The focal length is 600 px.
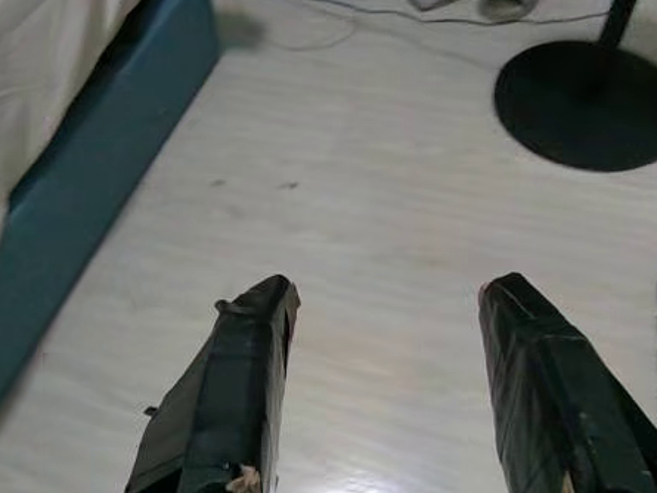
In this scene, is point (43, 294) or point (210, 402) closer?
point (210, 402)

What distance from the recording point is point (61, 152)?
31.69 inches

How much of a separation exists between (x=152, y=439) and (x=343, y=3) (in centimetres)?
136.1

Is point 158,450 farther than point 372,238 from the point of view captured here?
No

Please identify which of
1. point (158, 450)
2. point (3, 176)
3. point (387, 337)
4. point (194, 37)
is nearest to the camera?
point (158, 450)

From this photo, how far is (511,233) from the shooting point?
0.920 metres

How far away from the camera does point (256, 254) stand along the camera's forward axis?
941 mm

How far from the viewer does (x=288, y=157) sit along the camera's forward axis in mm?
1055

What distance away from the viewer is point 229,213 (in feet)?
3.252

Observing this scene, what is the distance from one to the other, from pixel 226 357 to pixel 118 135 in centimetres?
92.9

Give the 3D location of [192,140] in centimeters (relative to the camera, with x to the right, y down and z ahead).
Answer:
(-25.2, -19.8, 110.1)

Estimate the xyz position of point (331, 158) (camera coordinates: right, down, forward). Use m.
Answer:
(0.006, -0.156, 1.043)

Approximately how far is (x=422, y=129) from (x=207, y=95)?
434mm

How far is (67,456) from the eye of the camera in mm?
809

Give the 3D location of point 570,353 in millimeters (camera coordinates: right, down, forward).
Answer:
(32, 14, 78)

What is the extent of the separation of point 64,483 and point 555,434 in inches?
34.18

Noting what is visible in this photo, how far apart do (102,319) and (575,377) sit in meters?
0.914

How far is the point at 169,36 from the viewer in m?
0.998

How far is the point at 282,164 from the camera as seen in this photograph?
3.425ft

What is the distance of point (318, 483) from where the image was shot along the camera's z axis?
0.750 metres

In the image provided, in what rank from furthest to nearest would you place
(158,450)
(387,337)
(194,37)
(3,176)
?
(194,37)
(387,337)
(3,176)
(158,450)

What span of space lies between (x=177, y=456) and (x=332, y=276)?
84.1 cm

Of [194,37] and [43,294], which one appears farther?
[194,37]
